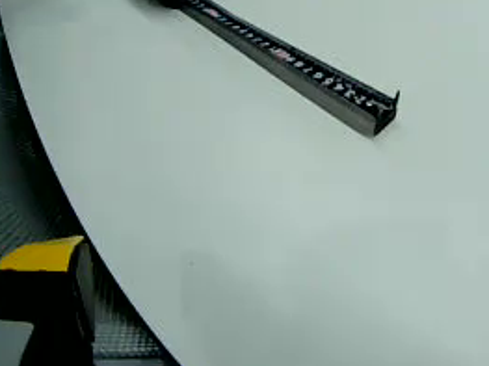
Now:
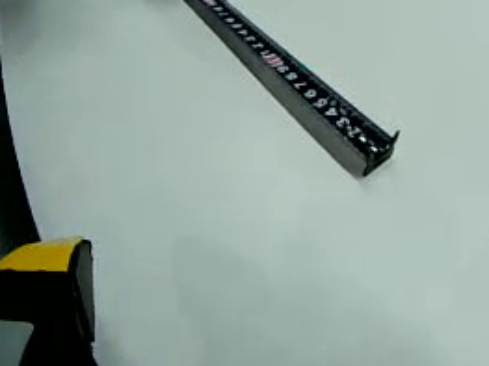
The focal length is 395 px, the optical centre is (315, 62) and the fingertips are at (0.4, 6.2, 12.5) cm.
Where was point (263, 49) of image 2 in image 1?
[270, 46]
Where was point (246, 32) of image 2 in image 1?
[252, 35]
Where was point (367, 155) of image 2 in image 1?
[375, 115]
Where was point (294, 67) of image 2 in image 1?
[300, 57]
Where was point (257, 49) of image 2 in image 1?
[264, 47]
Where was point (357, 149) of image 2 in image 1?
[366, 112]
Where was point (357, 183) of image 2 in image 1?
[369, 141]
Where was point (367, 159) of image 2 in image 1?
[376, 119]
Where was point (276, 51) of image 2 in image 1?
[281, 46]
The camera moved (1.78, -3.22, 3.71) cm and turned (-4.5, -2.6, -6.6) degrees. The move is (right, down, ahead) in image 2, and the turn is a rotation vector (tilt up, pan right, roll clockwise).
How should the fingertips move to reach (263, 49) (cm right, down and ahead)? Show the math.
Same point in image 1: (270, 46)
Lens distortion: small
Corrected for the turn = (270, 46) rotated by (4.5, 2.6, 6.6) degrees = (292, 11)
Disparity in y = 11 - 49 = -38 px
Pixels from centre = 11 - 62 = -51 px
Depth = (focal length · move down - pixels from centre · move ahead) / disparity = (395 · (-3.22) - (-51) · 3.71) / (-38) = (-1271.9 - (-189.21)) / (-38) = -1082.69 / (-38) = 28.5 cm
Right of the camera = (x - centre x) · depth / focal length = (263 - 315) · 28.5 / 395 = -3.8 cm
Down from the camera = (y - centre y) · depth / focal length = (49 - 62) · 28.5 / 395 = -0.9 cm
From the fingertips = (right, down, depth) - fingertips = (-3.8, -0.9, 28.5) - (0.4, 6.2, 12.5) = (-4.2, -7.1, 16.0) cm
Between the fingers? no
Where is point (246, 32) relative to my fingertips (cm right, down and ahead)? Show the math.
Same point in image 1: (252, 35)
Lens distortion: small
Corrected for the turn = (252, 35) rotated by (4.5, 2.6, 6.6) degrees = (275, -2)
Disparity in y = -2 - 32 = -34 px
Pixels from centre = -2 - 62 = -64 px
Depth = (focal length · move down - pixels from centre · move ahead) / disparity = (395 · (-3.22) - (-64) · 3.71) / (-34) = (-1271.9 - (-237.44)) / (-34) = -1034.46 / (-34) = 30.4 cm
Right of the camera = (x - centre x) · depth / focal length = (246 - 315) · 30.4 / 395 = -5.3 cm
Down from the camera = (y - centre y) · depth / focal length = (32 - 62) · 30.4 / 395 = -2.3 cm
From the fingertips = (right, down, depth) - fingertips = (-5.3, -2.3, 30.4) - (0.4, 6.2, 12.5) = (-5.7, -8.5, 17.9) cm
Between the fingers? no
